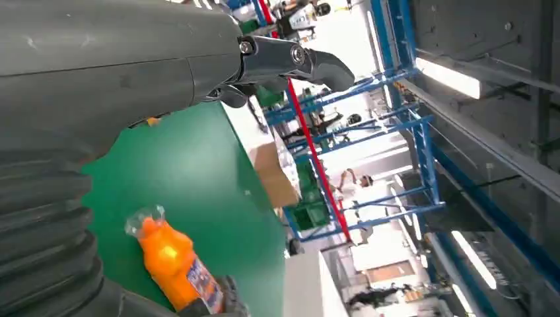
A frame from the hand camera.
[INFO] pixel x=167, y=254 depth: 450 millimeters
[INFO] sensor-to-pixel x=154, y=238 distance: 455 millimeters
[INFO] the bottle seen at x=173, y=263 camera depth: 448 millimeters
